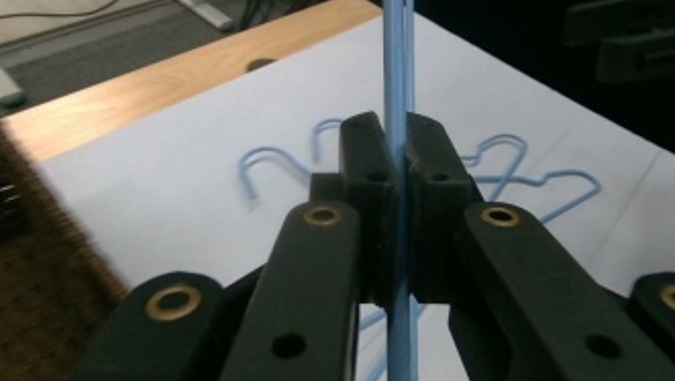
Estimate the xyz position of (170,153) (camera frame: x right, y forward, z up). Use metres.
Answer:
(-0.150, 0.405, 0.033)

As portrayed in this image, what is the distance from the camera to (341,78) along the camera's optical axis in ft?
1.681

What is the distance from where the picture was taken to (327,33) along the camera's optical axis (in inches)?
24.23

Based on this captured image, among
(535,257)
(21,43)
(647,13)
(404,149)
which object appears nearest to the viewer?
(535,257)

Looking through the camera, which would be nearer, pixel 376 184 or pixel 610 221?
pixel 376 184

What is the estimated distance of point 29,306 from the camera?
0.295 metres

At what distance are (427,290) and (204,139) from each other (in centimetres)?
36.8

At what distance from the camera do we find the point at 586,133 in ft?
1.649

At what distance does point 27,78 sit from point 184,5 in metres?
0.667

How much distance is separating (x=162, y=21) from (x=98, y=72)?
38.0cm

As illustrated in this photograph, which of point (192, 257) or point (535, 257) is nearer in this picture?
point (535, 257)

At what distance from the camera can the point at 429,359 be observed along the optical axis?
30.8 centimetres

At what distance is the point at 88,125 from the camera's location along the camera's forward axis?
443 mm

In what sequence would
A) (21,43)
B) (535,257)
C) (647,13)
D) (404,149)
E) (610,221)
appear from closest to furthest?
(535,257) < (404,149) < (647,13) < (610,221) < (21,43)

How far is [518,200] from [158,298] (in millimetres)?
408

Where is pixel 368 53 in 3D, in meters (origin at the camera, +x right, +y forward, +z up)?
(0.039, 0.554, 0.172)

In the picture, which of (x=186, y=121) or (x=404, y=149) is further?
(x=186, y=121)

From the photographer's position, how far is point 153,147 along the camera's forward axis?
16.05 inches

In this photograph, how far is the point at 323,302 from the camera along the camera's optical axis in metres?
0.060

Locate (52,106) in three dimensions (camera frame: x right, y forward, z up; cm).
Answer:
(-28.6, 45.4, 8.4)

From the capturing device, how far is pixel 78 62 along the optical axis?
1.502m

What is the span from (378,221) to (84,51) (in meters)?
1.766
